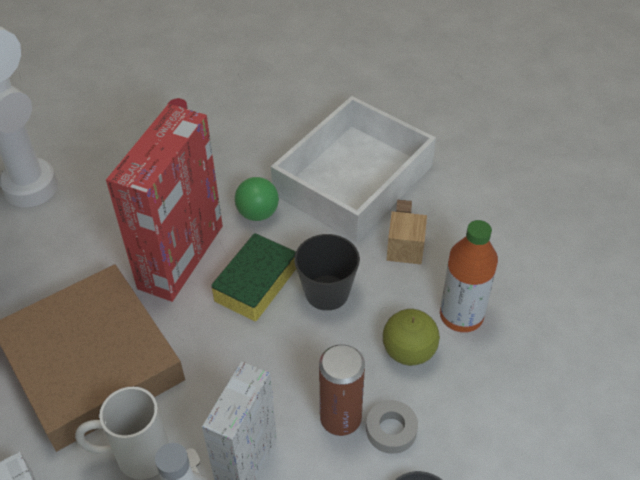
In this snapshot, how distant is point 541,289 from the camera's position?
120.4 cm

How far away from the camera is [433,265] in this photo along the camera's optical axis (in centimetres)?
123.3

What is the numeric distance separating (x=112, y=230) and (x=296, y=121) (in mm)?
366

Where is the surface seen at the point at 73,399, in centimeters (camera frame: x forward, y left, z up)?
(104.0, 30.2, -19.6)

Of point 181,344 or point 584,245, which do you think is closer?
point 181,344

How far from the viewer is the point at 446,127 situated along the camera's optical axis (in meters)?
1.42

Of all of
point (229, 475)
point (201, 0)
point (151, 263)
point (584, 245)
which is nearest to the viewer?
point (229, 475)

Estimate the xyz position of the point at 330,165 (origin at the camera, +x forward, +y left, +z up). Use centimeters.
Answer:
(136.3, -1.7, 12.0)

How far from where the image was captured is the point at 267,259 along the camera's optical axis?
1.19 m

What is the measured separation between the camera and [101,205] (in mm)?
1314

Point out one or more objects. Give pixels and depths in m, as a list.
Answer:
- ball (256,199): 1.242 m
- can (341,389): 0.967 m

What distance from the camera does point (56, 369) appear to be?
106.8cm

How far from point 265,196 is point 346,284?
0.666 ft

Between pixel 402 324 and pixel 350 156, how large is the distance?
38.3 centimetres

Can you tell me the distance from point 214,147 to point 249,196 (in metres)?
0.19

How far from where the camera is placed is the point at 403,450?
1042 millimetres

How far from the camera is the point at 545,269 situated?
4.025 feet

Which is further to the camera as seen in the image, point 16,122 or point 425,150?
point 425,150
